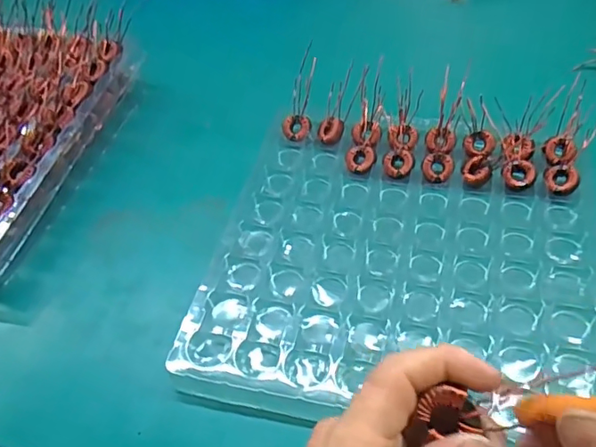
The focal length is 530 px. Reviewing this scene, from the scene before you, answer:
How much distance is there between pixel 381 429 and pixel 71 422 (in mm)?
259

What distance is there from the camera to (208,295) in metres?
0.385

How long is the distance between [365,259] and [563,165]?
7.40 inches

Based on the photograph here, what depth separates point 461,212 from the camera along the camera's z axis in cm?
42.7

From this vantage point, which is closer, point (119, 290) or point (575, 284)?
point (575, 284)

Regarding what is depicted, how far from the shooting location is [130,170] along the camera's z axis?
0.516 m

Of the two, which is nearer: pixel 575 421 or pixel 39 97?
pixel 575 421

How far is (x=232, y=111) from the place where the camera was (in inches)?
22.30

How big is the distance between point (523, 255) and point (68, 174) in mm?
401

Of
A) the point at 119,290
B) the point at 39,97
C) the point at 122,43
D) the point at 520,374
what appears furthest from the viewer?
the point at 122,43

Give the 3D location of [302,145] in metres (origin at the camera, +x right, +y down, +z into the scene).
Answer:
(0.005, -0.074, 0.497)

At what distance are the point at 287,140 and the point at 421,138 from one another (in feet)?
0.414

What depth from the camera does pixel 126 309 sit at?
0.414m

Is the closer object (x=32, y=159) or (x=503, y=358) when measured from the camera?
(x=503, y=358)

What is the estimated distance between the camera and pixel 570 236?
40.0 cm

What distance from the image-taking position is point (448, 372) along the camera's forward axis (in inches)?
7.79

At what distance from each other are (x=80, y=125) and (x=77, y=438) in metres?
0.275

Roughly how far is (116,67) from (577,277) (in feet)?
1.527

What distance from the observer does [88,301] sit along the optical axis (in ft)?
1.360

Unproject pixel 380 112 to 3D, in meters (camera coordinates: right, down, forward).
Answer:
(0.076, -0.102, 0.480)

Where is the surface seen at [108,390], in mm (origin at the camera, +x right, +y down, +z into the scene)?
(-131, 116, 370)

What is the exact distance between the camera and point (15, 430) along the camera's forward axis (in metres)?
0.365

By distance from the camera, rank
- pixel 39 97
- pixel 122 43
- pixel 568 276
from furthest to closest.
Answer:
1. pixel 122 43
2. pixel 39 97
3. pixel 568 276
